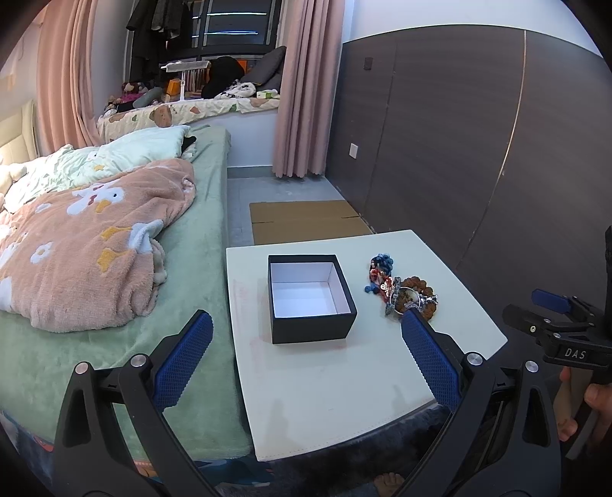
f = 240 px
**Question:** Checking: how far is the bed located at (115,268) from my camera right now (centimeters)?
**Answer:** It's roughly 27.0 cm from the lens.

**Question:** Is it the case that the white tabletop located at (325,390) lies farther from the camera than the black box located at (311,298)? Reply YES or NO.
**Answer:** NO.

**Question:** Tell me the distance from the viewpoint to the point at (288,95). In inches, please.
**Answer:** Roughly 55.0 in.

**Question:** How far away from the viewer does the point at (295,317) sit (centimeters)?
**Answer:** About 26.5 cm from the camera.

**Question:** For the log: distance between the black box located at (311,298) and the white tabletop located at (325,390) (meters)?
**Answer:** My estimate is 0.152 m.

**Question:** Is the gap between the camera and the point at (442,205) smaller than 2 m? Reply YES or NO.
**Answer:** YES.

